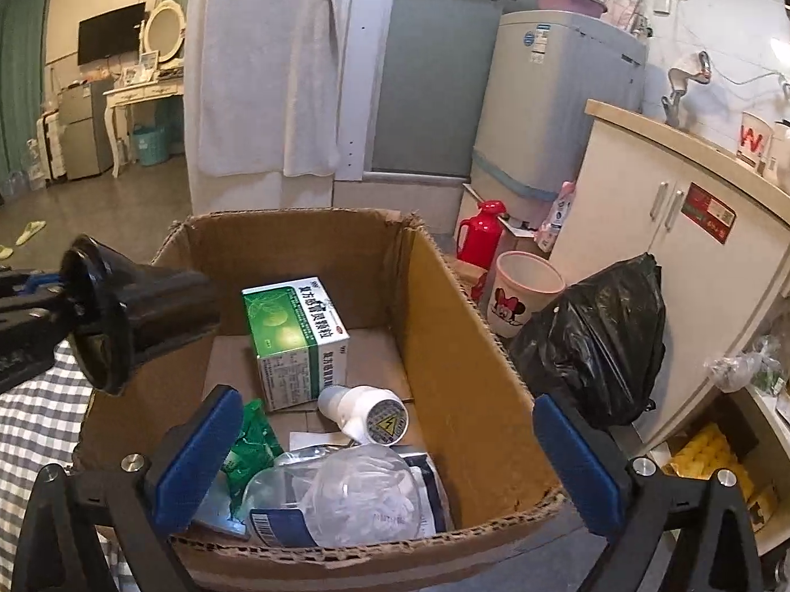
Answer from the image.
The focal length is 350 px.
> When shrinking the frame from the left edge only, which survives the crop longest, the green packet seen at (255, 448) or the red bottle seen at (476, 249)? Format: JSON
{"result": "the red bottle"}
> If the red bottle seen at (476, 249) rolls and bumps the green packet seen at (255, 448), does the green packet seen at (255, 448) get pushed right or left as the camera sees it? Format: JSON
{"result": "left"}
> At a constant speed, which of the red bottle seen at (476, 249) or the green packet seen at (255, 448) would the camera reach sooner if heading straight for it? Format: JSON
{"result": "the green packet"}
